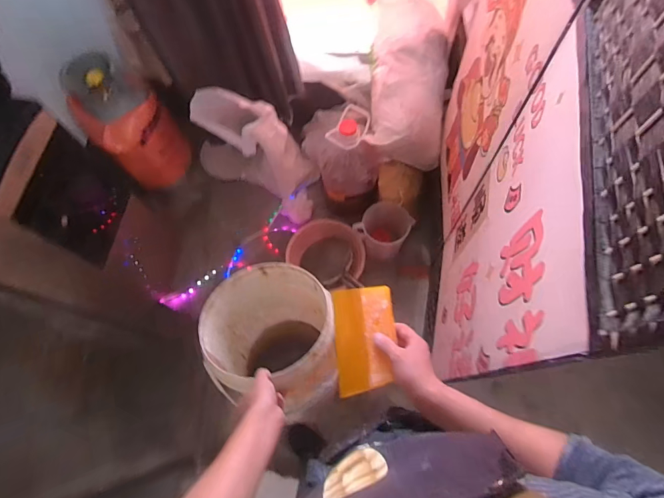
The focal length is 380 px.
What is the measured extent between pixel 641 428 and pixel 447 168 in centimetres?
118.3

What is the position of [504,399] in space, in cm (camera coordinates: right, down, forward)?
(68.6, 60.0, 151.6)

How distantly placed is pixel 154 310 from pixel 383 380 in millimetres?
1336

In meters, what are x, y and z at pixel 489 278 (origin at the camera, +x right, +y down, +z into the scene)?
(0.316, 0.060, 0.766)

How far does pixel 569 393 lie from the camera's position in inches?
61.46

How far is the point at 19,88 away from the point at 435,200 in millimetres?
1558

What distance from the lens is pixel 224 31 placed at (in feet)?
4.330

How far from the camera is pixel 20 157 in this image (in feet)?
3.169

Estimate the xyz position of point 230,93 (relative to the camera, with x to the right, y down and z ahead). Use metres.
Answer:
(-0.343, -0.527, 1.290)

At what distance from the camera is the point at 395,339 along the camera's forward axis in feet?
2.180

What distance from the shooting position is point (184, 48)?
133.4 centimetres

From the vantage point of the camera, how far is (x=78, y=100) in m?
1.461

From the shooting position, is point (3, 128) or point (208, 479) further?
point (3, 128)

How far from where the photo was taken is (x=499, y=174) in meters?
0.823

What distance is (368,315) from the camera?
0.691 meters

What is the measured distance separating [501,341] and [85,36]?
1818mm

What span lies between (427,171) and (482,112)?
637 millimetres

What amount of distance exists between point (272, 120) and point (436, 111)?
25.33 inches

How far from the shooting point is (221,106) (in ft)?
4.314

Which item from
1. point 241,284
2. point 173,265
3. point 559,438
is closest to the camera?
point 559,438

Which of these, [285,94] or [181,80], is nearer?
[181,80]

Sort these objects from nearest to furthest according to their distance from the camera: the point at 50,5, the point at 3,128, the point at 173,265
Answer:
the point at 3,128
the point at 50,5
the point at 173,265

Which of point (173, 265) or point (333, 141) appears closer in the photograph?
point (333, 141)
